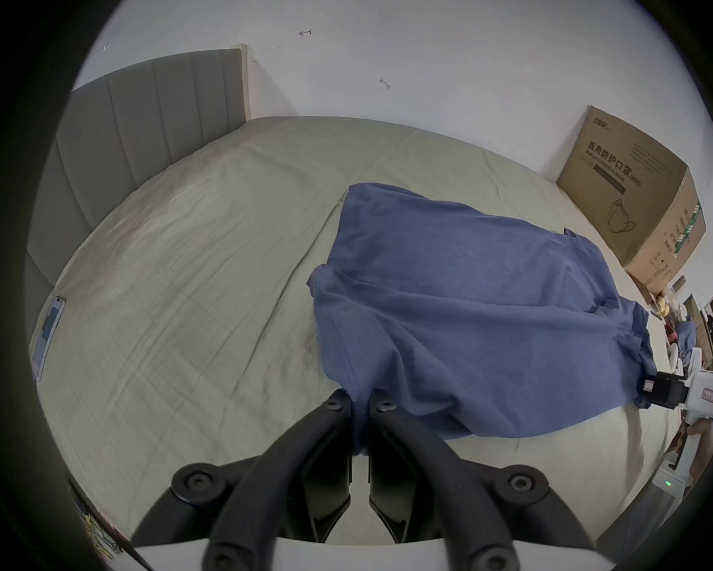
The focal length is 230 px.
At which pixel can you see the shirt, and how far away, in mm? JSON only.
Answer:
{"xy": [454, 310], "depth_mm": 191}

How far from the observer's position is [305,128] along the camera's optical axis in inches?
23.48

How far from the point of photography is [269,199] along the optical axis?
0.991 ft

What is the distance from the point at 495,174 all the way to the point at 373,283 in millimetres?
580

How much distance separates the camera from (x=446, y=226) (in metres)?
0.280

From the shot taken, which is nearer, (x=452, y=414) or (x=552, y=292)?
(x=452, y=414)

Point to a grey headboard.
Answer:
(145, 125)

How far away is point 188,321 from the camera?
0.173 meters

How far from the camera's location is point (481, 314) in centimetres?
19.1

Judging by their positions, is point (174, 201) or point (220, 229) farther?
point (174, 201)

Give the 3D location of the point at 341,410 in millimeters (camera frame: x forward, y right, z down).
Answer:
(82, -6, 50)

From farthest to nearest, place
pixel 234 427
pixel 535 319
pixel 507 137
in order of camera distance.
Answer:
1. pixel 507 137
2. pixel 535 319
3. pixel 234 427

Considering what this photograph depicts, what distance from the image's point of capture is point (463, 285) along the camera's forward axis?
220 mm

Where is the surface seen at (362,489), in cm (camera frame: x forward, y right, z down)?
(11.0, 0.4, 13.9)

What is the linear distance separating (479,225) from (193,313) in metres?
0.378

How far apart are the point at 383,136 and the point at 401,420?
0.719 meters

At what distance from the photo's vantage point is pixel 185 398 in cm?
13.1

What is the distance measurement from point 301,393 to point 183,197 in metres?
0.398

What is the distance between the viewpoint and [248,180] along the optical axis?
1.116 feet
